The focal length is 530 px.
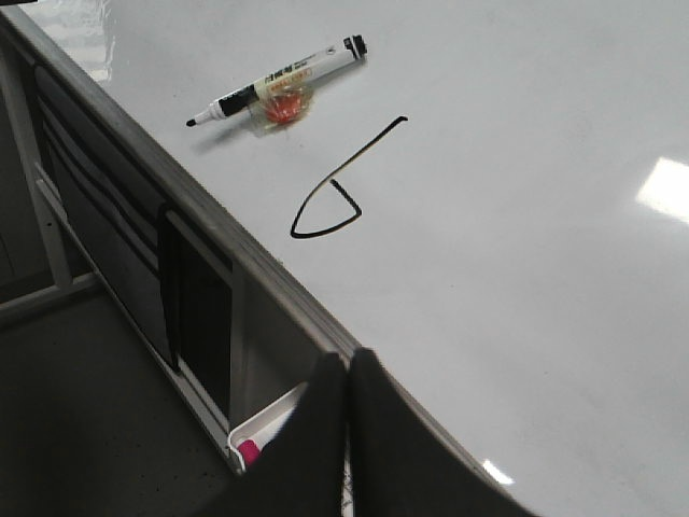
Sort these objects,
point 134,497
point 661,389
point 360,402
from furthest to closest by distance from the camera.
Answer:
point 134,497 > point 661,389 > point 360,402

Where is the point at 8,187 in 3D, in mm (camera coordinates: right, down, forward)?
(-692, -120, 1080)

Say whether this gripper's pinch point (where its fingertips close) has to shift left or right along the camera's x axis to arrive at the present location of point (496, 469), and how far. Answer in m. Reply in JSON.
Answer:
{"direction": "right", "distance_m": 0.072}

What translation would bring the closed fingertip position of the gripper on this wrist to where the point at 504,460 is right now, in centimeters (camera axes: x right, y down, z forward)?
(7.6, 7.3, 14.3)

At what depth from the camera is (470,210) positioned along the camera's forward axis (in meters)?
0.302

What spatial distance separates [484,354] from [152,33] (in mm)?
403

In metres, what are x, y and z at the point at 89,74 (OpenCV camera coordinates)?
(-0.241, -0.160, 0.495)

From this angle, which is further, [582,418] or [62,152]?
[62,152]

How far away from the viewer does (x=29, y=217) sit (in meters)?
1.144

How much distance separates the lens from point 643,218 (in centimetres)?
26.7

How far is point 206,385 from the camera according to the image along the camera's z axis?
27.32 inches

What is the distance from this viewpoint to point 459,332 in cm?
28.6

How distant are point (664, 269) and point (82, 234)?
841mm

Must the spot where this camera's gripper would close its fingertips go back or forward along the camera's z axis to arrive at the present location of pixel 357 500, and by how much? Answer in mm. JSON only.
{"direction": "back", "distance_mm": 30}

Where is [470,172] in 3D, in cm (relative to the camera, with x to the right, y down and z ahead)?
(7.1, -4.3, 30.9)

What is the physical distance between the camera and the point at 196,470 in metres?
1.085

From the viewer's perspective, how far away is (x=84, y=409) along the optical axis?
1.160 m

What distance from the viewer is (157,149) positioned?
42.1 centimetres

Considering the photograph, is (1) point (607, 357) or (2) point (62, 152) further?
(2) point (62, 152)

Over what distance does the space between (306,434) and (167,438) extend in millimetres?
1179

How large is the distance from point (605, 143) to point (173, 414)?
1.114m

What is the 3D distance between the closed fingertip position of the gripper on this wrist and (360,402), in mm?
30

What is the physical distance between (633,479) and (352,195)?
21.0cm

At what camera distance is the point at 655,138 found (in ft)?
0.913

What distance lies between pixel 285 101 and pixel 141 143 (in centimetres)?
13.9

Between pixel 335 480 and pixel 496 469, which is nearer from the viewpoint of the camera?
pixel 335 480

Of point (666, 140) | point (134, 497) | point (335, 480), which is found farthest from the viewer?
point (134, 497)
